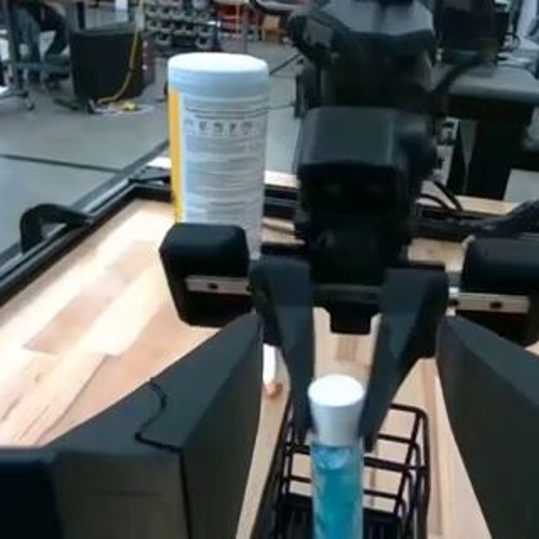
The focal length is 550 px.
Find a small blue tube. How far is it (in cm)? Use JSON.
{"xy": [336, 460], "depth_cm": 20.8}
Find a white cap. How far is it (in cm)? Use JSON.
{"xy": [336, 393], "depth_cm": 20.5}
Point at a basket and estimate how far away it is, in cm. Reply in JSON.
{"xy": [394, 507], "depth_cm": 32.6}
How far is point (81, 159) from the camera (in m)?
3.053
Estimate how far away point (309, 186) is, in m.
0.242
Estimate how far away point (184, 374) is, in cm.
7.8
